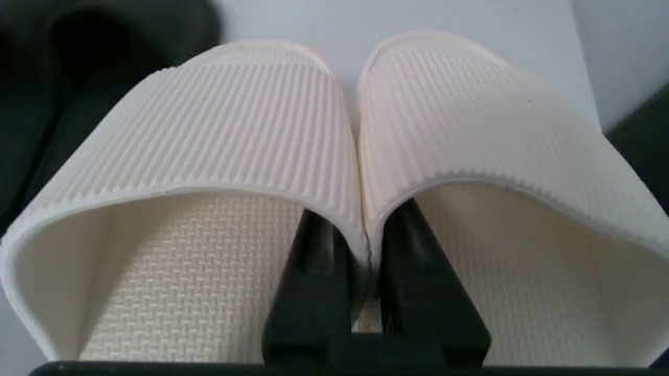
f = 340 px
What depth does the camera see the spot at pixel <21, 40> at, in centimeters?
Close to 23 centimeters.

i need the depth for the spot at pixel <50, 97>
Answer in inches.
Roughly 9 inches.

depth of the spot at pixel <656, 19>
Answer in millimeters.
347 millimeters or so.

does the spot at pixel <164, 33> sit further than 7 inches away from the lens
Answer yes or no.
yes

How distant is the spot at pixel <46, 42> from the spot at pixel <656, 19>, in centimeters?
They're about 55 centimeters apart.

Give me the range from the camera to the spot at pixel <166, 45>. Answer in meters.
It's 0.24 meters away.

